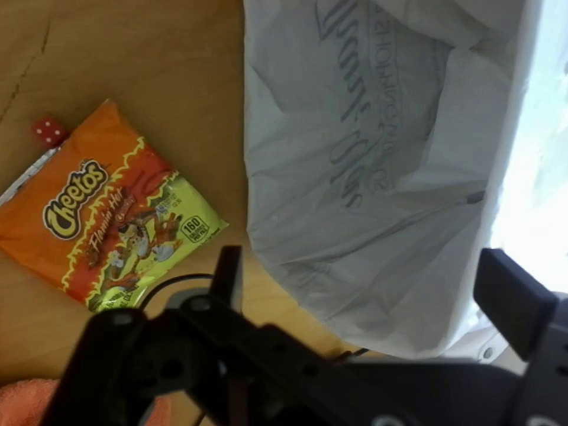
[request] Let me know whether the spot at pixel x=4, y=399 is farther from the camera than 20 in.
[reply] No.
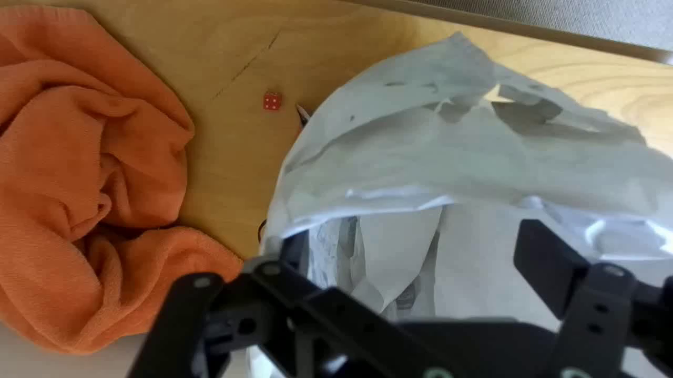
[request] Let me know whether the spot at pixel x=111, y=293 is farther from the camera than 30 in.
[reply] No.
